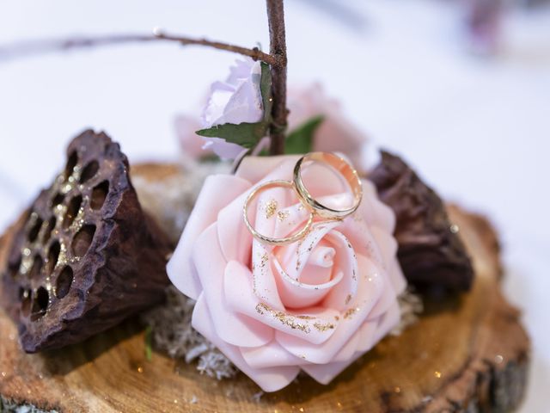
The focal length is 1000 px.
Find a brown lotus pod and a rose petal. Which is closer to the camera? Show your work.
Brown lotus pod: pixel (422, 230), depth ≈ 33.7 cm
Rose petal: pixel (197, 224), depth ≈ 30.2 cm
Compare the depths: 30.2 < 33.7
Closer to the camera: rose petal
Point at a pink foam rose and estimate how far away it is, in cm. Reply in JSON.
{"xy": [288, 280], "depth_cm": 29.1}
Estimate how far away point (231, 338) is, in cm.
29.6
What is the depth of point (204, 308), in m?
0.300
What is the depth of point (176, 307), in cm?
32.9
